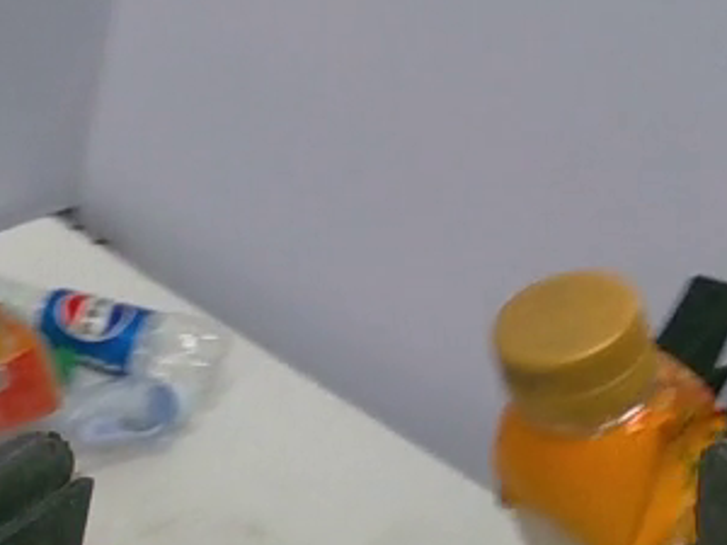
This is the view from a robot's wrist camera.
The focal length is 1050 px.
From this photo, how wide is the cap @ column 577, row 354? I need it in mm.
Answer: A gripper closing on the cap @ column 577, row 354 needs an opening of about 38mm.
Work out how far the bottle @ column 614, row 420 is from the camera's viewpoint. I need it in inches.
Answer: The camera is separated from the bottle @ column 614, row 420 by 10.5in.
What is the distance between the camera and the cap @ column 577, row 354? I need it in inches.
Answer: From where the picture was taken, the cap @ column 577, row 354 is about 10.1in away.
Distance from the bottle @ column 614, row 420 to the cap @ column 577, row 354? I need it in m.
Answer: The vector from the cap @ column 577, row 354 to the bottle @ column 614, row 420 has a length of 0.023m.
